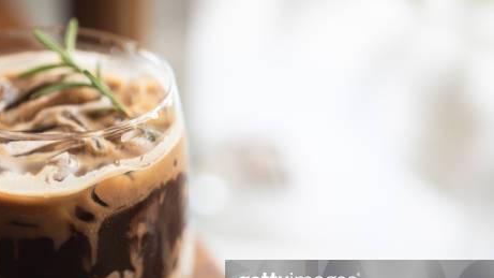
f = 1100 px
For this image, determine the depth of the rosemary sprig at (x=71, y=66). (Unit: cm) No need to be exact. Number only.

33

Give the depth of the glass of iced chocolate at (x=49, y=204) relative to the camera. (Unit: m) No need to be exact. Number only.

0.30

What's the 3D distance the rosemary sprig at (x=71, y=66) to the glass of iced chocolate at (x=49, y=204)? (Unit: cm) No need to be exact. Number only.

5

